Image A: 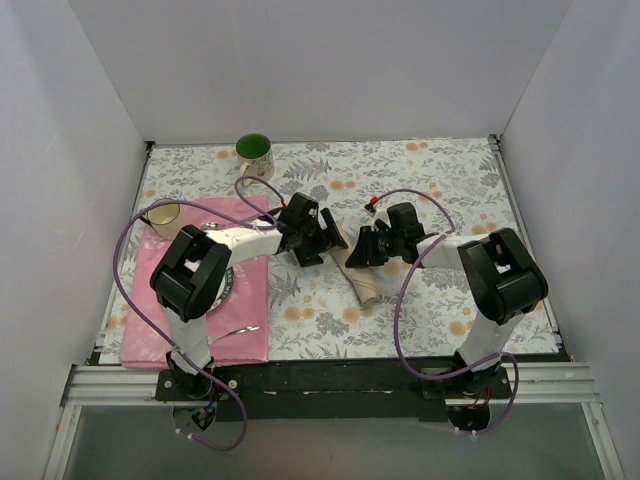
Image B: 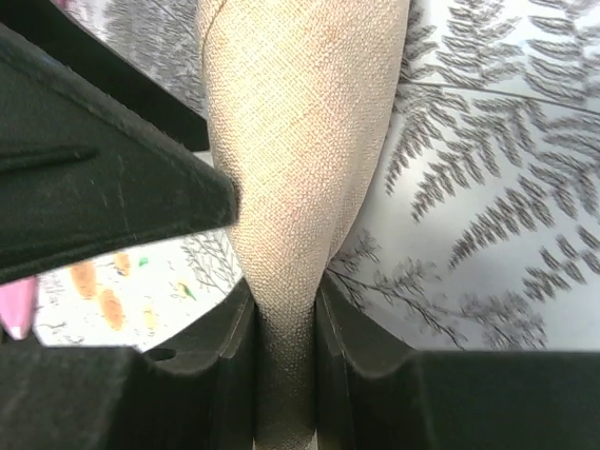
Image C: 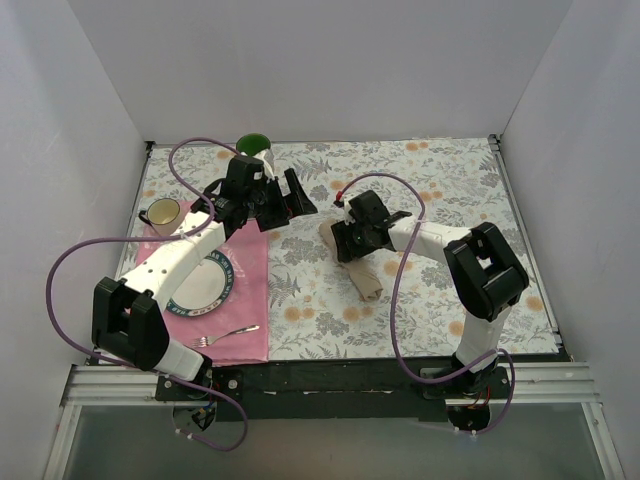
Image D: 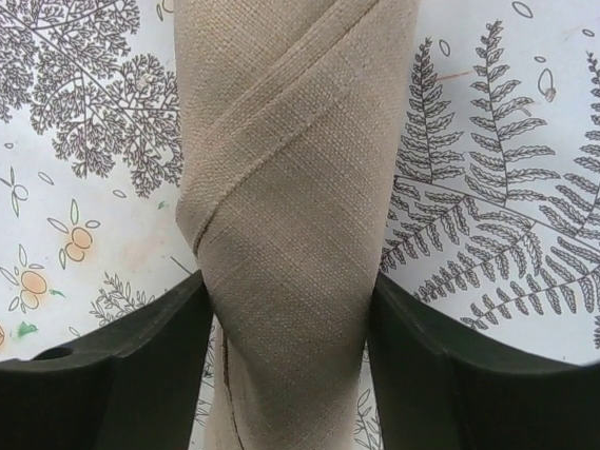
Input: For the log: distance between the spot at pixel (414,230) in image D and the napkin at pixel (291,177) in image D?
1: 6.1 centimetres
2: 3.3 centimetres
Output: 1
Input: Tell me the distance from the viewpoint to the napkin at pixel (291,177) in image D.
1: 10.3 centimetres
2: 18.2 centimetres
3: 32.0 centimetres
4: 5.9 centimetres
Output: 1
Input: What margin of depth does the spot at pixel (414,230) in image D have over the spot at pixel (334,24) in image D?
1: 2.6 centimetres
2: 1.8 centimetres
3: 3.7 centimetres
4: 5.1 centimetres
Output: 4
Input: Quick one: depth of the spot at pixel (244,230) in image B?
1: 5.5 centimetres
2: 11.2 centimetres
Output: 2
